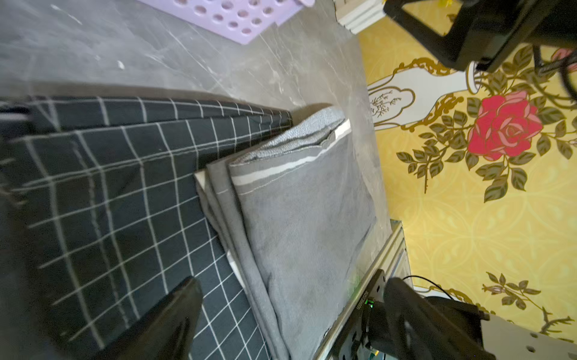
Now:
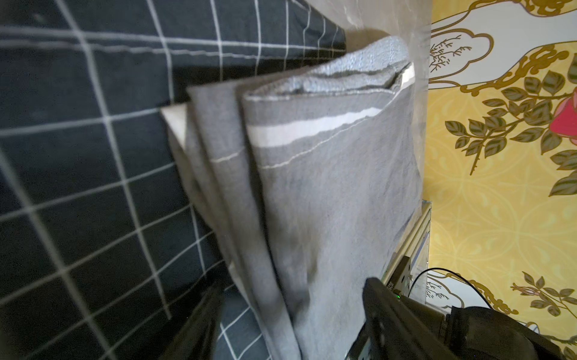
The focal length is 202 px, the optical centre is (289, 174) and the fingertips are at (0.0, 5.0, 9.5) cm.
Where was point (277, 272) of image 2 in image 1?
[253, 254]
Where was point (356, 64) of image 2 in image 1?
[294, 134]
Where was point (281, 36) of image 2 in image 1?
[246, 131]
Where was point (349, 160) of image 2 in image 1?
[300, 189]
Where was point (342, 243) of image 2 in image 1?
[303, 246]
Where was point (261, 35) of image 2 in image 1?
[235, 134]
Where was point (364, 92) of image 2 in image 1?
[296, 150]
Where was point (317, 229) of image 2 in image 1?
[279, 232]
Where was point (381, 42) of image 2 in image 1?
[314, 115]
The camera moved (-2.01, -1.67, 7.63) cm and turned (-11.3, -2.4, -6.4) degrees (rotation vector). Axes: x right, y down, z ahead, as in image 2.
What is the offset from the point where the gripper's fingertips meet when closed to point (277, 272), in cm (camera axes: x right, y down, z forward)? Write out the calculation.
Same point in image 1: (253, 254)
Lens distortion: small
Corrected for the turn = (253, 254) rotated by (11.3, 2.4, 6.4) degrees = (257, 207)
Shift in y = 207 − 272 = -65 px
Pixels from centre = 207 − 174 = 33 px
Depth = (focal length × move down − pixels from centre × move ahead) / shift = (202 × (-1.67) − 33 × 7.63) / (-65) = (-337.34 − 251.79) / (-65) = -589.13 / (-65) = 9.1 cm
Right of the camera ≈ -0.6 cm
Down from the camera ≈ 4.1 cm
From the fingertips = (right, down, depth) − fingertips = (-0.6, 4.1, 9.1) − (0.0, 5.0, 9.5) = (-0.6, -0.9, -0.4) cm
Between the fingers? maybe
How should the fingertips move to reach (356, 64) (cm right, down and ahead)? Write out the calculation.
Same point in image 1: (294, 134)
Lens distortion: small
Corrected for the turn = (294, 134) rotated by (11.3, 2.4, 6.4) degrees = (310, 92)
Shift in x = 310 − 356 = -46 px
Pixels from centre = 310 − 289 = 21 px
Depth = (focal length × move right − pixels from centre × move ahead) / shift = (202 × (-2.01) − 21 × 7.63) / (-46) = (-406.02 − 160.23) / (-46) = -566.25 / (-46) = 12.3 cm
Right of the camera ≈ 4.1 cm
Down from the camera ≈ -6.3 cm
From the fingertips = (right, down, depth) − fingertips = (4.1, -6.3, 12.3) − (0.0, 5.0, 9.5) = (4.1, -11.3, 2.8) cm
Between the fingers? no
